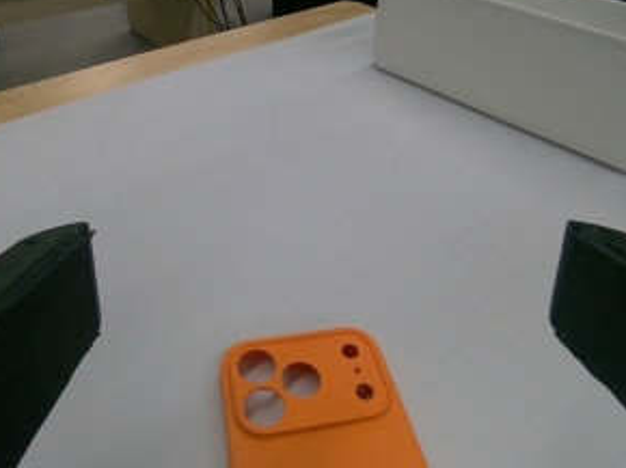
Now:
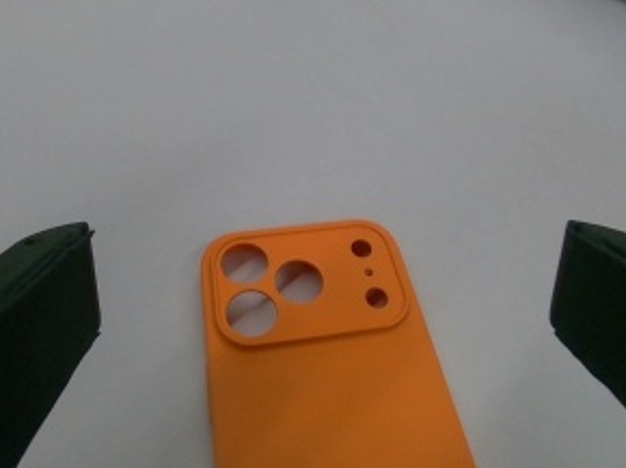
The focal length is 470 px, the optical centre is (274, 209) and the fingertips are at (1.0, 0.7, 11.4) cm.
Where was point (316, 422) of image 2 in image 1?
out of view
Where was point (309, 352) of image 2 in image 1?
[313, 439]
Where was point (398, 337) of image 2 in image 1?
[384, 424]
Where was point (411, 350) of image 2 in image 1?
[395, 434]
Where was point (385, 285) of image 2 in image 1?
[371, 381]
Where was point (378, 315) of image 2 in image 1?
[367, 406]
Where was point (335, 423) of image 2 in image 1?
out of view
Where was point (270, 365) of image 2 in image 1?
[281, 450]
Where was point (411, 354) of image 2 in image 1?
[395, 438]
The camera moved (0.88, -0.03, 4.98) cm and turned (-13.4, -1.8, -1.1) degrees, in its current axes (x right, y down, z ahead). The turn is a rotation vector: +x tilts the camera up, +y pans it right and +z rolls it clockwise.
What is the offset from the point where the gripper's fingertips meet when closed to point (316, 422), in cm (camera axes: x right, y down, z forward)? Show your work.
Match in image 1: out of view, so can't triangulate
Depth by eye ~ 14.3 cm
Right of the camera = (x - centre x) * depth / focal length = (316 - 274) * 14.3 / 470 = 1.3 cm
Down from the camera = (y - centre y) * depth / focal length = (422 - 209) * 14.3 / 470 = 6.5 cm
Offset = (right, down, depth) - fingertips = (1.3, 6.5, 14.3) - (1.0, 0.7, 11.4) = (0.3, 5.8, 2.9) cm
Between the fingers? no
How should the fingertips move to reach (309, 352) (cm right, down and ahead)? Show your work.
Match in image 1: (313, 439)
Lens distortion: small
Corrected for the turn = (313, 439) rotated by (13.4, 1.8, 1.1) degrees = (321, 316)
Parallax in y = 316 - 352 = -36 px
Pixels from centre = 316 - 209 = 107 px
Depth = (focal length * move down - pixels from centre * move ahead) / parallax = (470 * (-0.03) - 107 * 4.98) / (-36) = (-14.1 - 532.86) / (-36) = -546.96 / (-36) = 15.2 cm
Right of the camera = (x - centre x) * depth / focal length = (309 - 274) * 15.2 / 470 = 1.1 cm
Down from the camera = (y - centre y) * depth / focal length = (352 - 209) * 15.2 / 470 = 4.6 cm
Offset = (right, down, depth) - fingertips = (1.1, 4.6, 15.2) - (1.0, 0.7, 11.4) = (0.1, 3.9, 3.8) cm
Between the fingers? no
